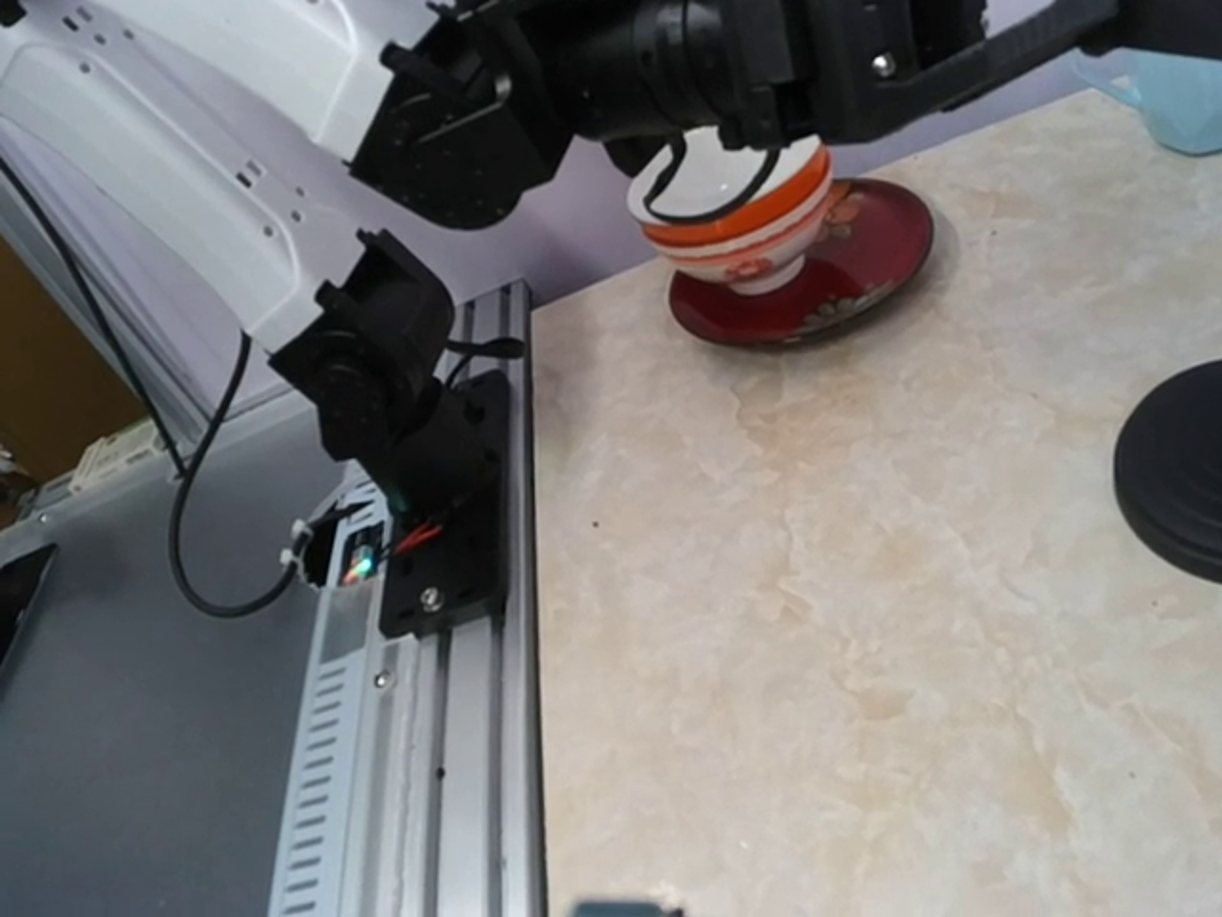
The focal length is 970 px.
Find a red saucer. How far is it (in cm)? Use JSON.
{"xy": [875, 239], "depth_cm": 55.0}
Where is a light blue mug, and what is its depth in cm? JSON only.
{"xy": [1173, 90], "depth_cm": 46.8}
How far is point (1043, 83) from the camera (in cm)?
62.8
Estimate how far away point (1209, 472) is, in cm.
33.9
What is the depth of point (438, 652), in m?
0.472
